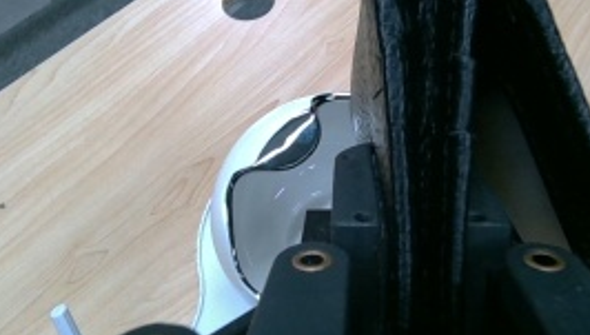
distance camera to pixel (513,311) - 6.6 cm
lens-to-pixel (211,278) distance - 32.5 cm
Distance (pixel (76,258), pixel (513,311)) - 34.7 cm
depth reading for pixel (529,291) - 6.2 cm
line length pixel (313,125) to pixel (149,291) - 17.3 cm
